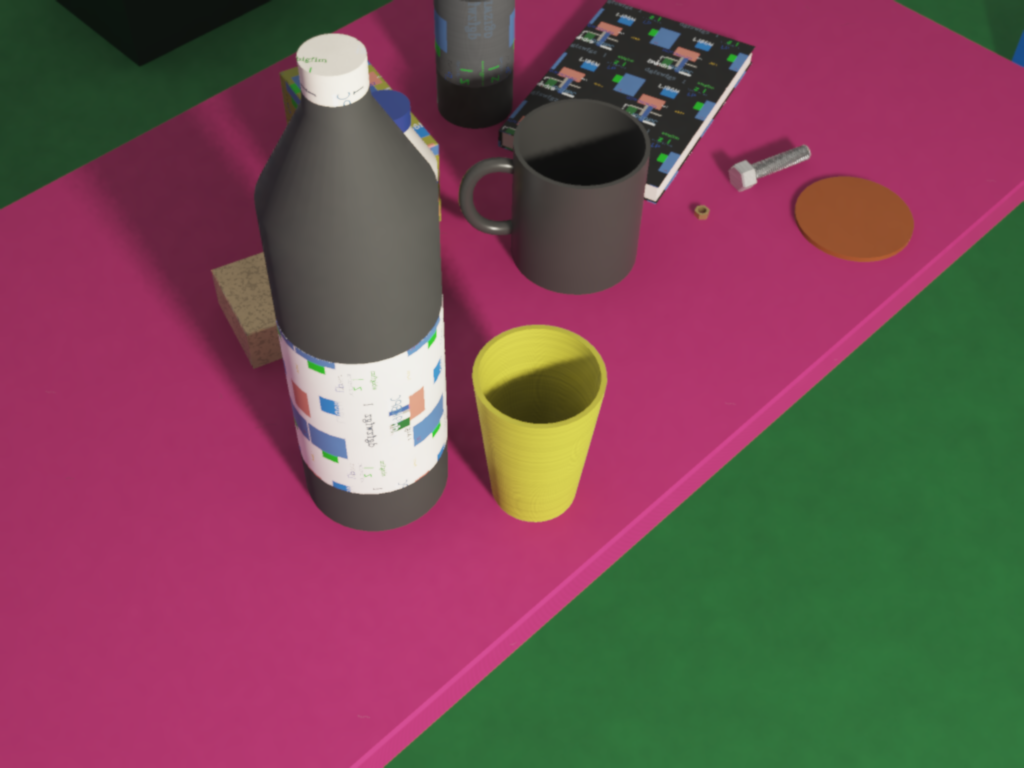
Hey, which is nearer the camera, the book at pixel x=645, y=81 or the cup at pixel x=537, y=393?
cup
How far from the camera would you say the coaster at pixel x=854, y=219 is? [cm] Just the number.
94.2
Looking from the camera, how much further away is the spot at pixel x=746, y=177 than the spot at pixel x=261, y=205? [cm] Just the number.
34.9
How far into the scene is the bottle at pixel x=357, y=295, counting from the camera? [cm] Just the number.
61.1
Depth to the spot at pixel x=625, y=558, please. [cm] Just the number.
167.4
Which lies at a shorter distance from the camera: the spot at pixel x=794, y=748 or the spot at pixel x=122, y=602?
spot at pixel x=122, y=602
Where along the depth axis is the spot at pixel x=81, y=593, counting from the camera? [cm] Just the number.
74.0
